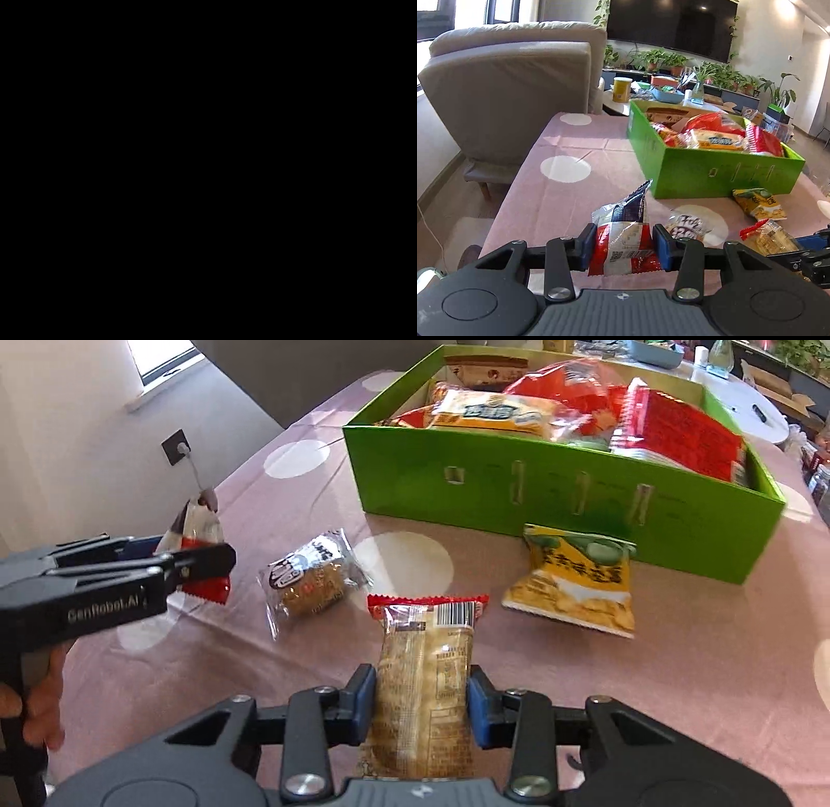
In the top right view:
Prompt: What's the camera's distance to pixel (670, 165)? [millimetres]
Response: 244

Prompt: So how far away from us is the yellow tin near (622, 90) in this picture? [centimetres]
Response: 99.4

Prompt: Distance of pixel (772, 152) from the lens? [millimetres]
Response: 299

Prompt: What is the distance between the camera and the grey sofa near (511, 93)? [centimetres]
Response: 52.6

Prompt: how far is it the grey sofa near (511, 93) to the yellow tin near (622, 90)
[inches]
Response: 22.7

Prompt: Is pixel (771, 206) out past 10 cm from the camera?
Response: Yes.

